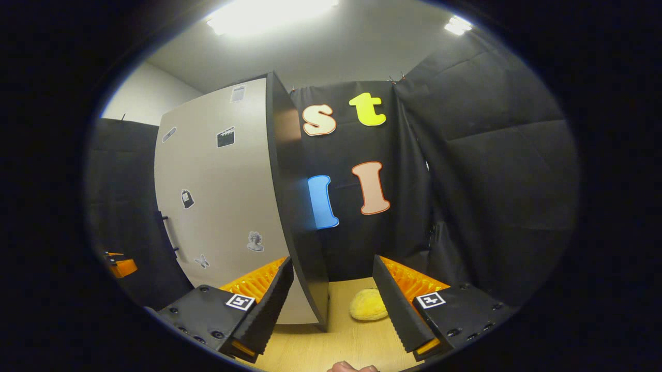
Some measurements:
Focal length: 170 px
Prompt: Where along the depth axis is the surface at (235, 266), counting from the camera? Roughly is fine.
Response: approx. 31 cm

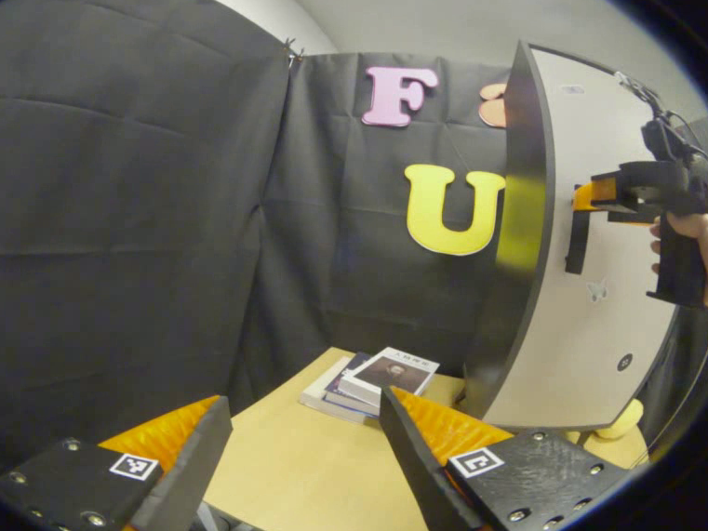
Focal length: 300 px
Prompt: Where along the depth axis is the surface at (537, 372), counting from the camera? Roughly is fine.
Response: approx. 43 cm

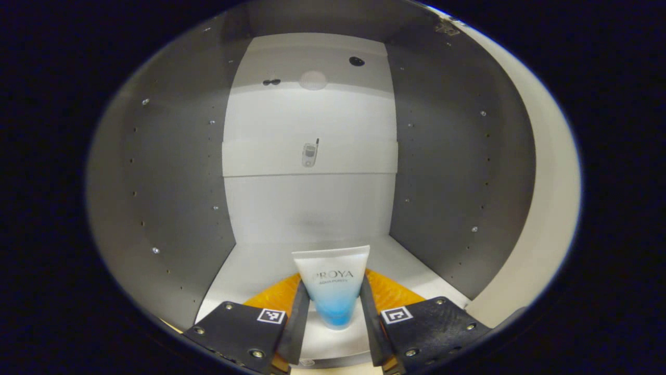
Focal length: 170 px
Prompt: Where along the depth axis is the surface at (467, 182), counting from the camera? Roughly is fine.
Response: approx. 17 cm

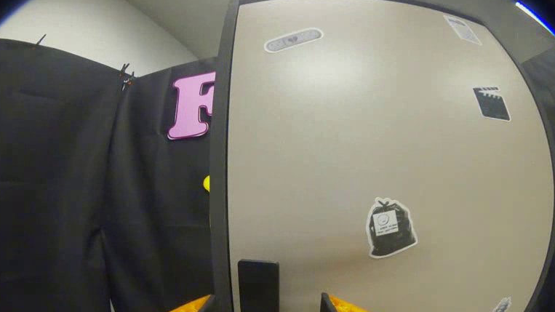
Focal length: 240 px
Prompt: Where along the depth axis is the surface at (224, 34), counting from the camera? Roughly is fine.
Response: approx. 25 cm

